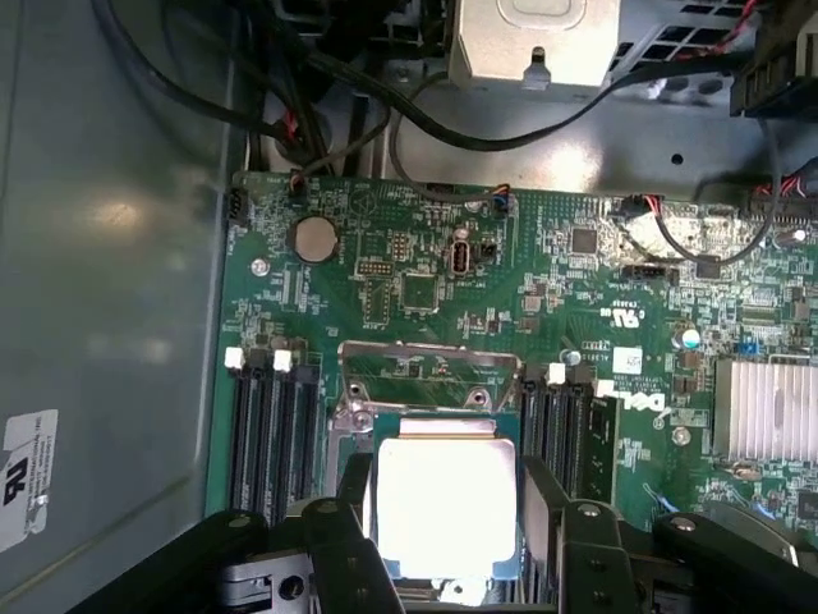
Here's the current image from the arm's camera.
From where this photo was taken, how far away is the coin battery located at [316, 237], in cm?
22.5
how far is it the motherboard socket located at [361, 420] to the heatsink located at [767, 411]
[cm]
17.8
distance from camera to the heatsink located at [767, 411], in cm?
21.8
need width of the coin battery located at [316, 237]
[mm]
21
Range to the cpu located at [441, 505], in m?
0.141
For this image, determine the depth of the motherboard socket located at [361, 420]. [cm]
22.1
